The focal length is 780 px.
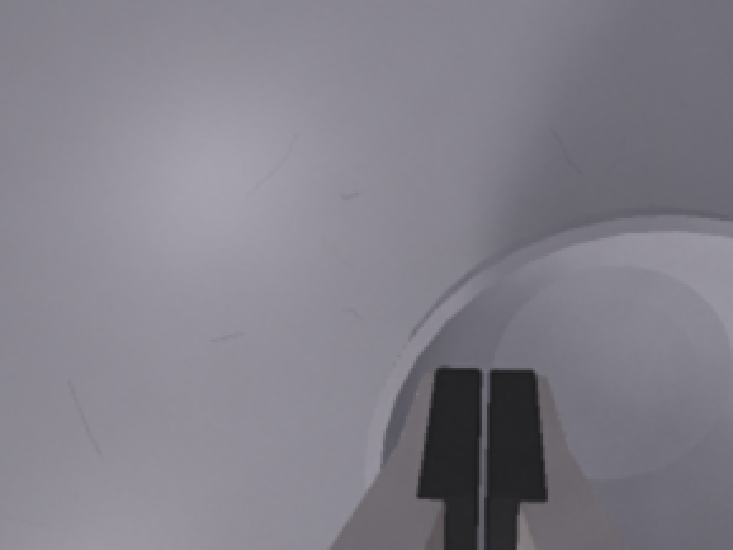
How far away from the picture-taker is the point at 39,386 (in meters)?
0.209

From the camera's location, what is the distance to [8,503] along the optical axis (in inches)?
8.84

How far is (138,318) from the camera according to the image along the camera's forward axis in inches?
7.80

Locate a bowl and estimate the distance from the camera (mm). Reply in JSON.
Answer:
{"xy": [696, 414], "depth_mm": 186}

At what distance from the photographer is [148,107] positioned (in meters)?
0.177
